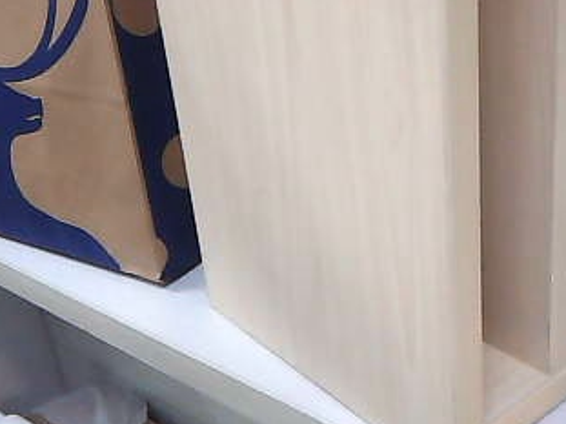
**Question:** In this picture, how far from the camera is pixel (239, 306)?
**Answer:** Approximately 44.1 cm

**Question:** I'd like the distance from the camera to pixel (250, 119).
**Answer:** Approximately 37.0 cm

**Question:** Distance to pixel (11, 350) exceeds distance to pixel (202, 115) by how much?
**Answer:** Approximately 61.1 cm

